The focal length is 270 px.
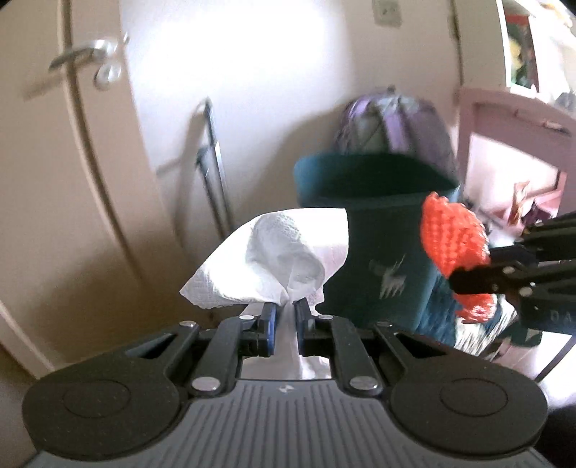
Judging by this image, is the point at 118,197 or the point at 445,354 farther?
the point at 118,197

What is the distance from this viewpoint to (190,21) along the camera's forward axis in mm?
451

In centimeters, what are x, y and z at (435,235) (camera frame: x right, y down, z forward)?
(9.0, 0.0, 14.3)

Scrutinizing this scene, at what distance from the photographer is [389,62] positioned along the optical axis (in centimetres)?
59.0

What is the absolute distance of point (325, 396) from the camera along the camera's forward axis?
2.13 inches

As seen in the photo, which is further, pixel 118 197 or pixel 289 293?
pixel 118 197

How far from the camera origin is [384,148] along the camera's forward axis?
0.59m

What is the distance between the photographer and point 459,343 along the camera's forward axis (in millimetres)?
403

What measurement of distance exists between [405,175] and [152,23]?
0.67m

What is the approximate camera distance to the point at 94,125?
41.4 centimetres

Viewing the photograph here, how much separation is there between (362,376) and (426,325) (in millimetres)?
473

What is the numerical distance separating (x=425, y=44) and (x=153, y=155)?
0.84 metres

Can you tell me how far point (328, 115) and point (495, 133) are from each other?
51.6cm

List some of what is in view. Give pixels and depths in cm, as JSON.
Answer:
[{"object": "teal bin", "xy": [378, 229], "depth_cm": 28.9}, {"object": "crumpled white paper towel", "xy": [273, 262], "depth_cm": 14.6}]

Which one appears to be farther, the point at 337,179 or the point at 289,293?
the point at 337,179

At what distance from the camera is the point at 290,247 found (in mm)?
144

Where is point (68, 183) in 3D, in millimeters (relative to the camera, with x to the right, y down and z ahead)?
(-482, -117, 438)

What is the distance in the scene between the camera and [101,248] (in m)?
0.54
